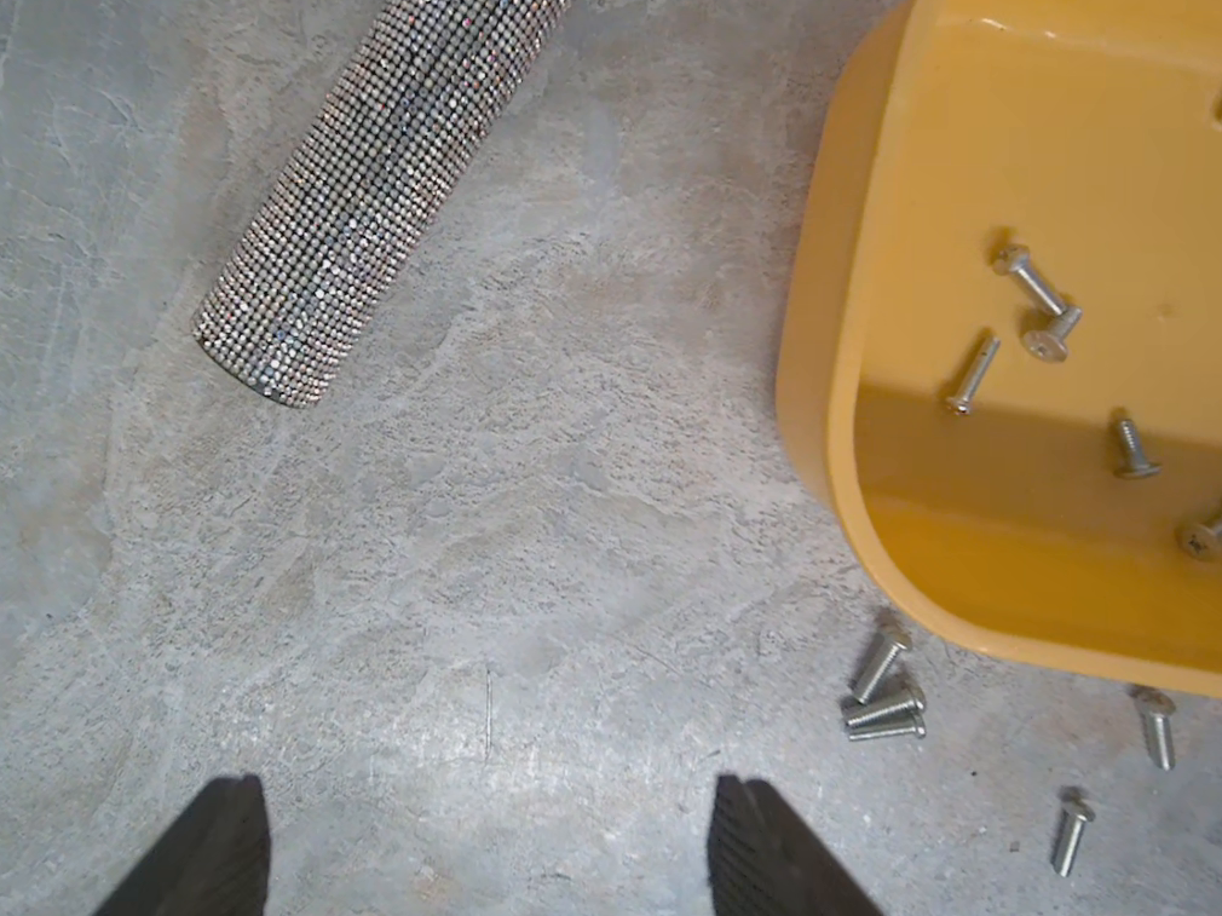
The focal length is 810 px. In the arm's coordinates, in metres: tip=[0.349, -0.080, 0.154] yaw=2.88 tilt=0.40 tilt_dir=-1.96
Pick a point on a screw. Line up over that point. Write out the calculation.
Screw: pixel (989, 344)
Spot straight below the gripper: (470, 492)
Offset right in the image ≈ 0.148 m
Offset up in the image ≈ 0.040 m
Image right, in the arm's axes = (cos(yaw), sin(yaw)) = (cos(2.88), sin(2.88)) = (-0.966, 0.259)
Image up, in the arm's axes = (-sin(yaw), cos(yaw)) = (-0.259, -0.966)
Move = offset right · image right + offset up · image up = 0.148 · (-0.966, 0.259) + 0.040 · (-0.259, -0.966) = (-0.153, 0.000) m
Target = tip + move = (0.349, -0.080) + (-0.153, 0.000) = (0.196, -0.080) m
Distance to move = √((-0.153)² + 0.000²) = 0.153 m
Lined up before the move (within 0.02 m)? 0.153 ≥ 0.02, so no
